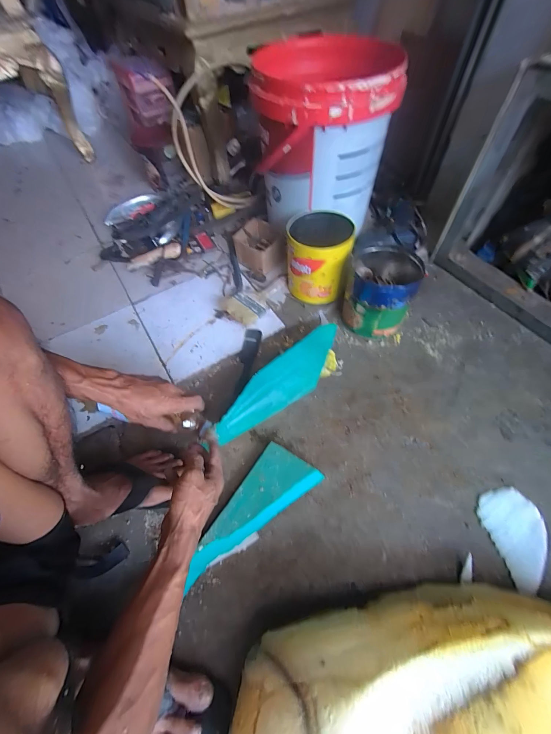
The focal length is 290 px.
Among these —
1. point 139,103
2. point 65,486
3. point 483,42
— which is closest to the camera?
point 65,486

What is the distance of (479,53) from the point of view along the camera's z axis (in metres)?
0.74

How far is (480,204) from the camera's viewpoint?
0.73m

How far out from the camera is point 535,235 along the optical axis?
0.67 metres

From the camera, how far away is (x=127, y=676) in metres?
0.25

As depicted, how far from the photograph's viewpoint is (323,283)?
0.69 m

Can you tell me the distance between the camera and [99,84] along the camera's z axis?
50.22 inches

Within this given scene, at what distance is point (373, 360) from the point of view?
2.174 feet

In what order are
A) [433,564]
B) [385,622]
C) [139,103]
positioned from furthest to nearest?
[139,103] → [433,564] → [385,622]

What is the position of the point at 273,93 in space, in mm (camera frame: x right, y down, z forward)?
(-4, -498, 565)

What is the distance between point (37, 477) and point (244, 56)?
1.10m

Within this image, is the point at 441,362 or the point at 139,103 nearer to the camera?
the point at 441,362

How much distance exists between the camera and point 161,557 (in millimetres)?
333

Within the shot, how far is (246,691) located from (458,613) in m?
0.27

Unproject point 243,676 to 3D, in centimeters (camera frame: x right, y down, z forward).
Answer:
(-3.8, 36.7, 32.6)

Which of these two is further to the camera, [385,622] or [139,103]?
[139,103]

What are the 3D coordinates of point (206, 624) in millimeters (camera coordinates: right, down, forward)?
(-103, 387, 417)

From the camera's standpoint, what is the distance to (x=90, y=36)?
1297 millimetres

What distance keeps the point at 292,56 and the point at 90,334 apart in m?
0.81

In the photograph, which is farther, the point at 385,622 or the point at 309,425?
the point at 309,425

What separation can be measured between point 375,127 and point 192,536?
0.78 metres

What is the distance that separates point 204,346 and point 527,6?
0.99 meters

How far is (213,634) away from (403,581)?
0.29 m
